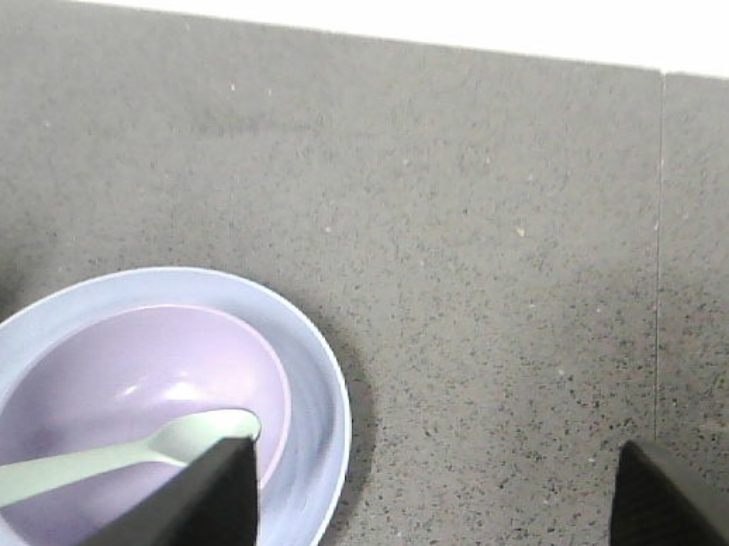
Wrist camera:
right or left: where does the plate at pixel <297, 500> have to go to get to the bowl at pixel <151, 365>?
=> Left.
Toward the plate at pixel <297, 500>, does the bowl at pixel <151, 365> need to move up or down in the image?
=> Down.
